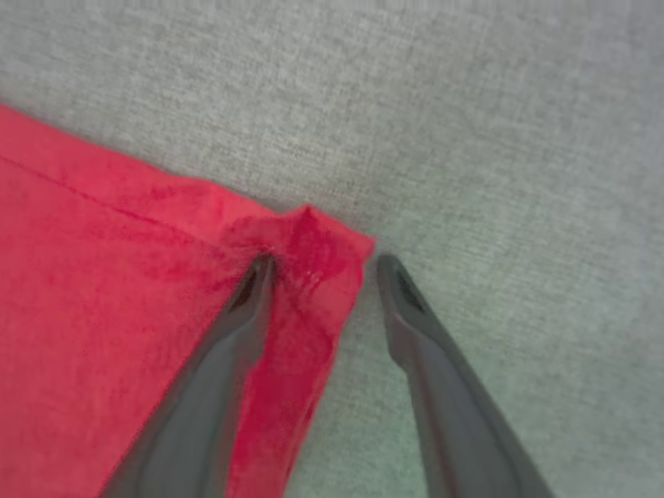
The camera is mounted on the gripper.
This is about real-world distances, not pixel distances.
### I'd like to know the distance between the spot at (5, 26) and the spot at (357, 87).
roughly 3.6 inches

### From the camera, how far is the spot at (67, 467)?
roughly 3.8 inches

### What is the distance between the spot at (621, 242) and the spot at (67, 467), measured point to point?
roughly 7.0 inches

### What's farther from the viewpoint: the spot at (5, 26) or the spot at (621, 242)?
the spot at (621, 242)

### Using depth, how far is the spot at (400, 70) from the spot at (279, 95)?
roughly 1.3 inches

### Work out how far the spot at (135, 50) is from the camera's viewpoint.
roughly 3.2 inches

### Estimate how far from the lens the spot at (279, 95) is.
roughly 3.4 inches

